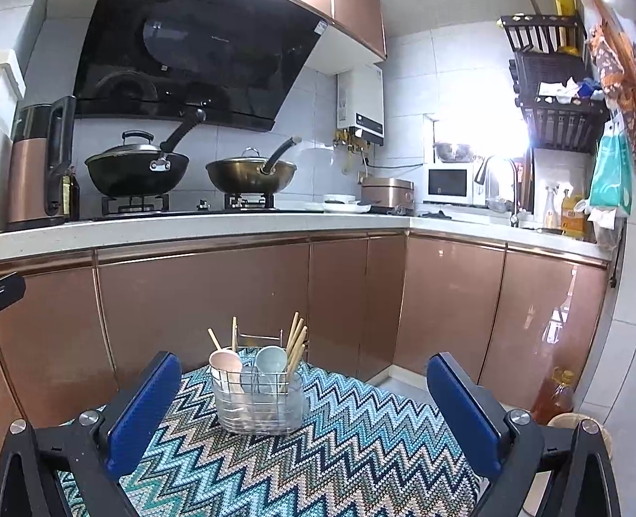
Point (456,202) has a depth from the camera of one hundred sixty centimetres.
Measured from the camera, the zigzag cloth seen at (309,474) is thirty-four centimetres away.
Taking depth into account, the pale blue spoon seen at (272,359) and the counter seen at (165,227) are thirty-four centimetres apart.
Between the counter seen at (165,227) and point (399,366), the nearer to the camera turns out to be the counter seen at (165,227).
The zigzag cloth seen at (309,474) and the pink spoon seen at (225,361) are twenty-two centimetres apart.
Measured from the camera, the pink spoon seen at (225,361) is forty-three centimetres away.
